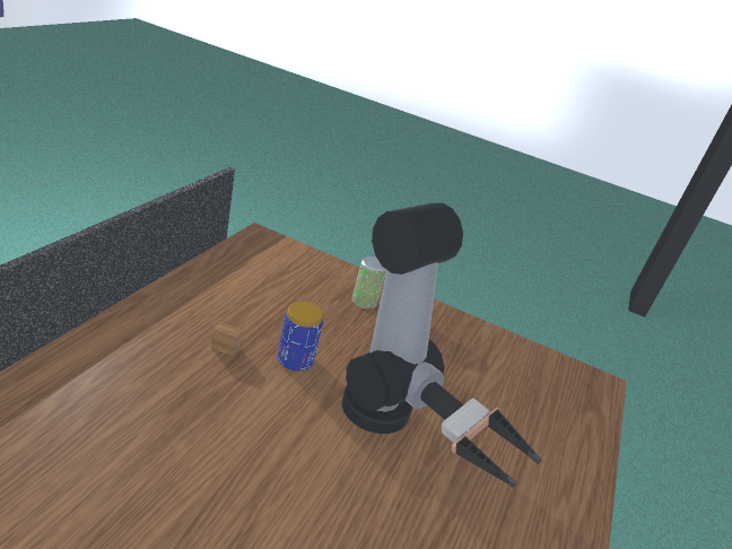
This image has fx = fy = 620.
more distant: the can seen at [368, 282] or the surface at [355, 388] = can seen at [368, 282]
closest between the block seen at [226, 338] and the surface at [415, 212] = surface at [415, 212]
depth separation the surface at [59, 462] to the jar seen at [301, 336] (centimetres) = 27.2
